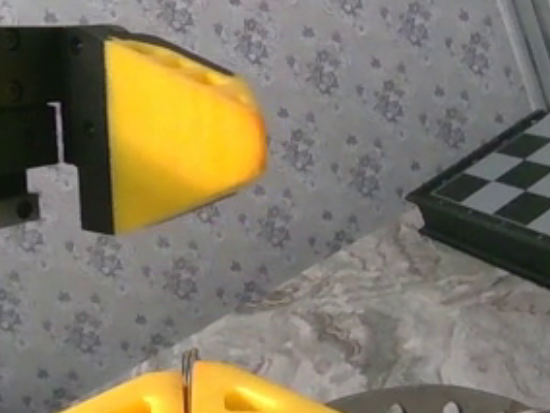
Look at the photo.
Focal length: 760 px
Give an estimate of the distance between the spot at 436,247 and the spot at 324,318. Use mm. 128 mm
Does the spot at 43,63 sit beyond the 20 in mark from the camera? no
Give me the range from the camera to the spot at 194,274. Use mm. 817 mm
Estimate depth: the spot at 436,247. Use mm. 743 mm
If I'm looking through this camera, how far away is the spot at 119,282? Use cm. 78.8 cm
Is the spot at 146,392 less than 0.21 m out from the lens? yes
